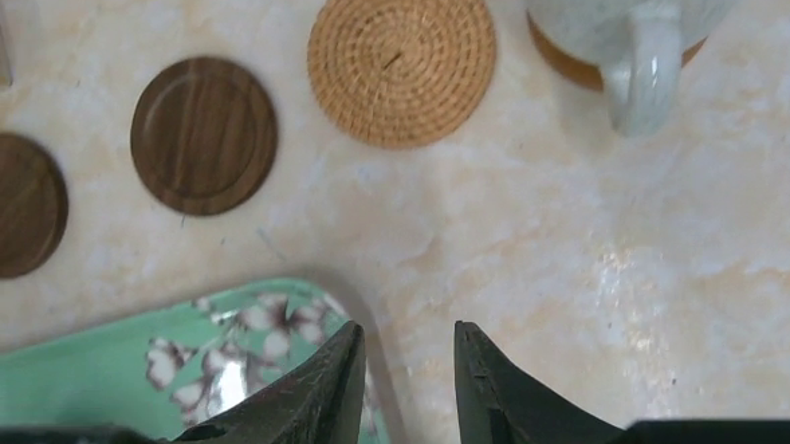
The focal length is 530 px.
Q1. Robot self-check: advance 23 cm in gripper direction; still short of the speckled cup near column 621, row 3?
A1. No

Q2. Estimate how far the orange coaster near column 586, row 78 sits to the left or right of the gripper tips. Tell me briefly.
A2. Around 8.5 cm to the right.

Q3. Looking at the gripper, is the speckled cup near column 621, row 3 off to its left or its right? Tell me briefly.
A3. I'm going with right.

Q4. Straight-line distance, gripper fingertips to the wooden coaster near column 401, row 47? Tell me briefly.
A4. 18.3 cm from the fingertips.

